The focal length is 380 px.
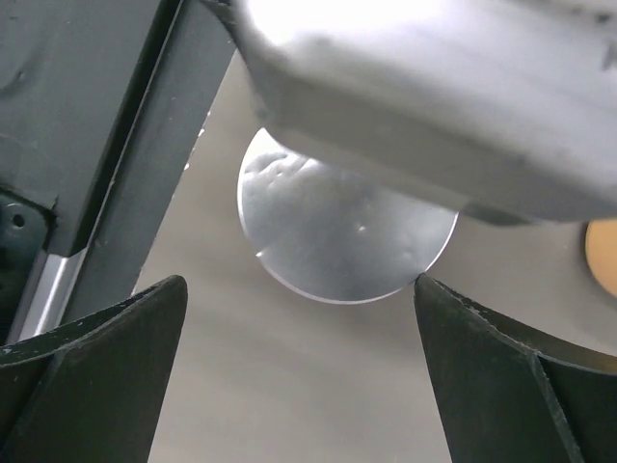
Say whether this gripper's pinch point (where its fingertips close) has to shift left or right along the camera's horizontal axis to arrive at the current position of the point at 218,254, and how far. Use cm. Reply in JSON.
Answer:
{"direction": "left", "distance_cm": 4.7}

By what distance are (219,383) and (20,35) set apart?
213 mm

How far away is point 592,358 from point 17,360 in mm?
113

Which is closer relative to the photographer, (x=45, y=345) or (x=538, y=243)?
(x=45, y=345)

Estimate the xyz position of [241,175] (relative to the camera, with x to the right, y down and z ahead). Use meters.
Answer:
(-0.024, -0.022, 0.137)

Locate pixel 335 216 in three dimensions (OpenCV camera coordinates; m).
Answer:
(0.010, -0.007, 0.139)

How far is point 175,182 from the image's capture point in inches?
8.61

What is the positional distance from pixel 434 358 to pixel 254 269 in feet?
0.38

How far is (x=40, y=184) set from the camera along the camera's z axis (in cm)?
19.9

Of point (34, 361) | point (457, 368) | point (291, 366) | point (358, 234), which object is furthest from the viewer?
point (291, 366)

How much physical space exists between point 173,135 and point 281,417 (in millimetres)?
181

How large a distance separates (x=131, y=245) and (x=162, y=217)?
0.03 metres

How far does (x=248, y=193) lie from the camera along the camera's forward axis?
13.8 cm

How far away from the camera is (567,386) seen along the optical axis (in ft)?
0.20

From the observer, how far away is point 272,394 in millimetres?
231

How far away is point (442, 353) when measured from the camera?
11.7cm

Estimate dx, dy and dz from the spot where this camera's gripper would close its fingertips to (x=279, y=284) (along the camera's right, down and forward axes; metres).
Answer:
(-0.013, 0.008, 0.067)

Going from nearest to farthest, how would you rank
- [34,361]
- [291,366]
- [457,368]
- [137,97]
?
1. [34,361]
2. [457,368]
3. [137,97]
4. [291,366]

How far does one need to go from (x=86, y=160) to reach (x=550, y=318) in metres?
0.28

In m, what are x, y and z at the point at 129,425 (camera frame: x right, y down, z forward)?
(-0.049, 0.052, 0.102)

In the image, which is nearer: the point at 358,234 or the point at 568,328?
the point at 358,234

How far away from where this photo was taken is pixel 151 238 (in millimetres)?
226

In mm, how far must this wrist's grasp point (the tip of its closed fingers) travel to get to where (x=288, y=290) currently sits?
69

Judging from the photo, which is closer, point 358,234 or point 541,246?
point 358,234

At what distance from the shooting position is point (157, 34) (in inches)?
7.60

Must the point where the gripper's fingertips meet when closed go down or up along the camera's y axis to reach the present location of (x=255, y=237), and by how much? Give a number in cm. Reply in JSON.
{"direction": "up", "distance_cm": 1.9}

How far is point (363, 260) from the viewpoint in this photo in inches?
5.59
